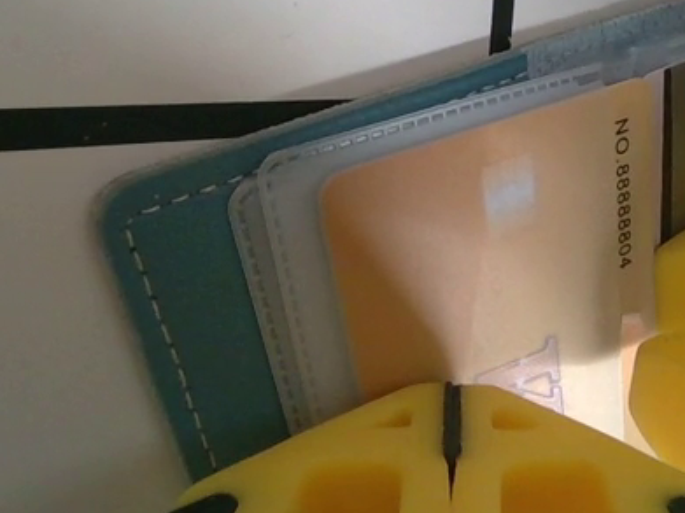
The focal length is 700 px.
> In this camera frame, is the yellow-orange credit card near 461,251 above or below where the gripper is pointing, i.e. should it move up or down? Answer in a sentence.
Per the wrist feed, pointing the jaws at the yellow-orange credit card near 461,251 needs a move up.
> How long is a straight line from the fingertips to the teal card holder near 174,303? Reply in plain English.
Straight-line range from the fingertips to the teal card holder near 174,303: 0.04 m.
> What's the remaining forward stroke to the yellow-orange credit card near 461,251? Answer in a sentence.
The axial distance from the jaws to the yellow-orange credit card near 461,251 is 0.01 m.
